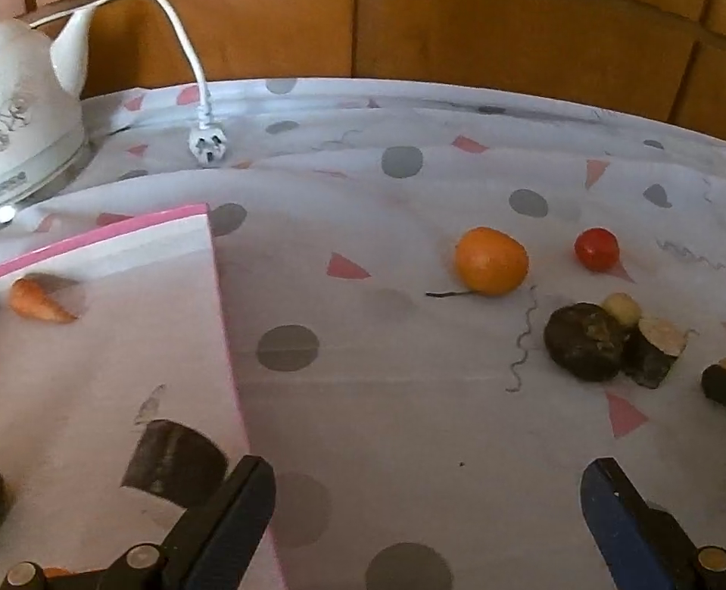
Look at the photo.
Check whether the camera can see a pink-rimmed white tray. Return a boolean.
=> true
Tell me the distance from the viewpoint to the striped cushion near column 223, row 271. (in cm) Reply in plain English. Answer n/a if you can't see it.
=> n/a
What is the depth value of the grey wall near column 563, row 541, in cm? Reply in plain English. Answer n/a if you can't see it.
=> n/a
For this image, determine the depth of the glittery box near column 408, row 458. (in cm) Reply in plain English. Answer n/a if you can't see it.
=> n/a
